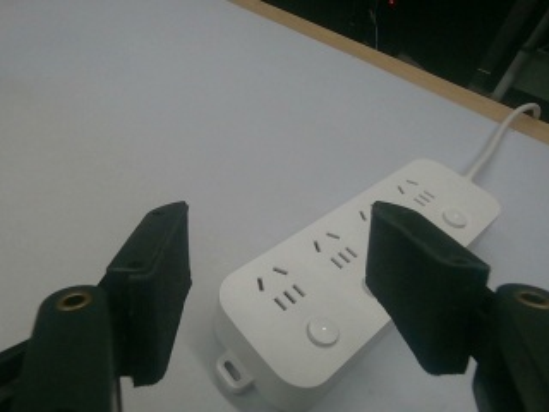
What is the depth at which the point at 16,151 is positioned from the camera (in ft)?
0.87

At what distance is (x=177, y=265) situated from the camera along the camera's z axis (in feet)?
0.28

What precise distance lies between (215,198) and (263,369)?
13.4 cm

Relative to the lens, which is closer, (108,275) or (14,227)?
(108,275)

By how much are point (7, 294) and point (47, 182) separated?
0.295ft

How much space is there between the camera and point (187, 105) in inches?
13.56

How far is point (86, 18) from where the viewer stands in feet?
1.48

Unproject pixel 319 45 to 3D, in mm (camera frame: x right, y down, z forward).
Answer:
(57, -205, 483)

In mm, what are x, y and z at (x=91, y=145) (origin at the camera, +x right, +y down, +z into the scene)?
(-146, -49, 284)

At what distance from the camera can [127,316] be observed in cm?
6.8

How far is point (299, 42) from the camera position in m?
0.48

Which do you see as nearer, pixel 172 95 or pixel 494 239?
pixel 494 239

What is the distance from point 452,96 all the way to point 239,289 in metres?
0.37

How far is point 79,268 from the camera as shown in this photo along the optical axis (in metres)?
0.21

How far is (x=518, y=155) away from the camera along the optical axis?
364 millimetres

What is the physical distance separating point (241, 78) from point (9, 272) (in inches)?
11.31

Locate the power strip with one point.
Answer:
[357,265]

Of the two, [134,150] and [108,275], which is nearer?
[108,275]
